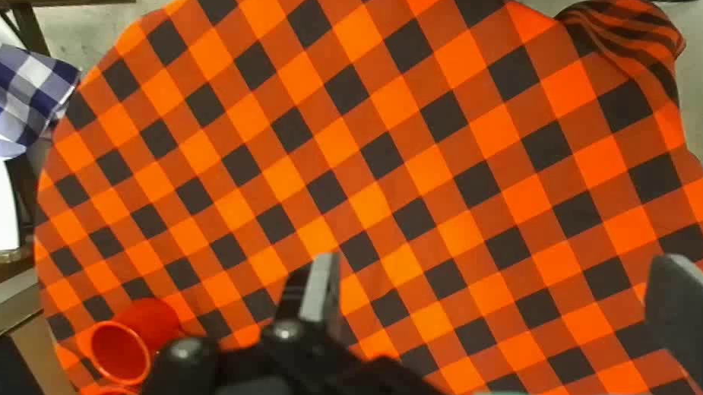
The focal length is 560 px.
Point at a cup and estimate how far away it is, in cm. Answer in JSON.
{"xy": [127, 337], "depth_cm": 75.4}
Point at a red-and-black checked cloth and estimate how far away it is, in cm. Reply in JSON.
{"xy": [346, 108], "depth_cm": 60.3}
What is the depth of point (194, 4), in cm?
60.3
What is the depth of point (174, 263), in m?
0.74
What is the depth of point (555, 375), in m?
0.66
